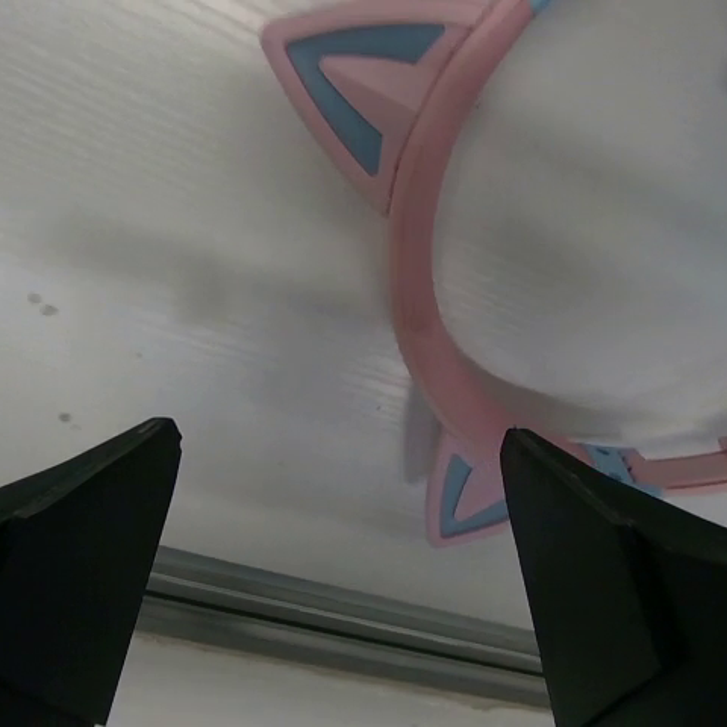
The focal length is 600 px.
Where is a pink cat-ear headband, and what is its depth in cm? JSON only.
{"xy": [385, 76], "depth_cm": 13.9}
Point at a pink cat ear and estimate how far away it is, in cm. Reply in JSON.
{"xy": [358, 64], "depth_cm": 13.8}
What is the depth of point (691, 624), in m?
0.065
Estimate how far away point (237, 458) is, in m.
0.214
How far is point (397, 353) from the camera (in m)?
0.202
